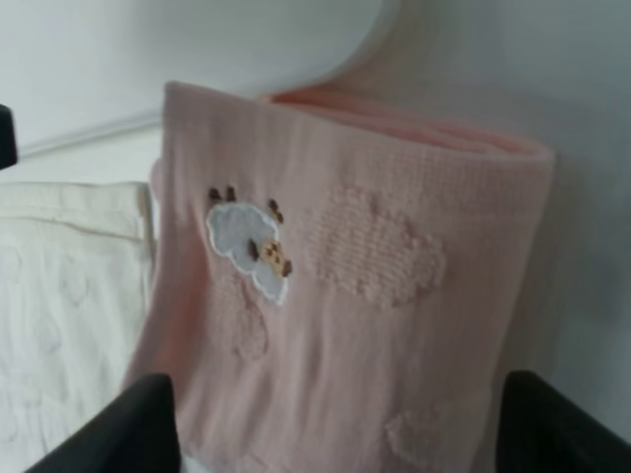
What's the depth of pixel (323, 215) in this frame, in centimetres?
It's roughly 15.7 centimetres from the lens.
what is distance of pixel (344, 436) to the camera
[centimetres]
The camera is 16.5 centimetres from pixel (344, 436).
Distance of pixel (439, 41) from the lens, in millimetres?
Around 172 millimetres.
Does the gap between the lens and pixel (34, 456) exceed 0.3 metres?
Yes
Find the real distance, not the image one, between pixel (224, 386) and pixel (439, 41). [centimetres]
They're about 12.7 centimetres apart.
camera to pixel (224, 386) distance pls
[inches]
Depth: 7.9 inches.
